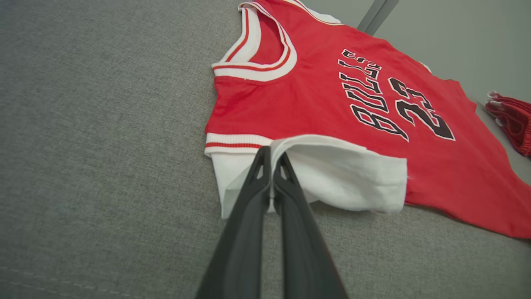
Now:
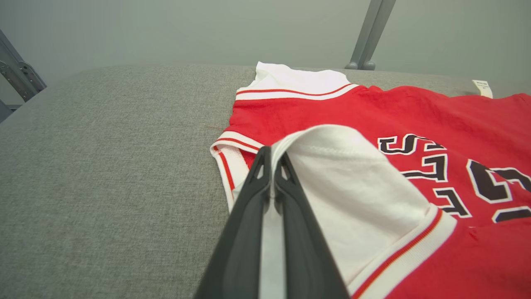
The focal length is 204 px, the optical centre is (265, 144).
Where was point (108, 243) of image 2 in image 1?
[167, 22]
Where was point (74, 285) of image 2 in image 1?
[142, 29]
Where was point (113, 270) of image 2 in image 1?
[170, 33]
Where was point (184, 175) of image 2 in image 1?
[220, 15]
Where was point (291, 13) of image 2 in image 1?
out of view
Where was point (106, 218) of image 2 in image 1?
[166, 12]
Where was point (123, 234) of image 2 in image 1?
[177, 22]
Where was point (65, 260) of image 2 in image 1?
[137, 18]
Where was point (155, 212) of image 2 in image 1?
[200, 22]
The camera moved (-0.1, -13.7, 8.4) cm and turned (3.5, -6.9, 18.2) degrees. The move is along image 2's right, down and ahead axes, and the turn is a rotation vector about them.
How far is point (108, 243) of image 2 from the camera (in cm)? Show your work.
Same point in image 1: (167, 22)
Lens distortion: too large to triangulate
Estimated depth ~ 12.5 cm
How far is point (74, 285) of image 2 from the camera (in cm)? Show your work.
Same point in image 1: (142, 29)
Lens distortion: too large to triangulate
Estimated depth ~ 11.0 cm
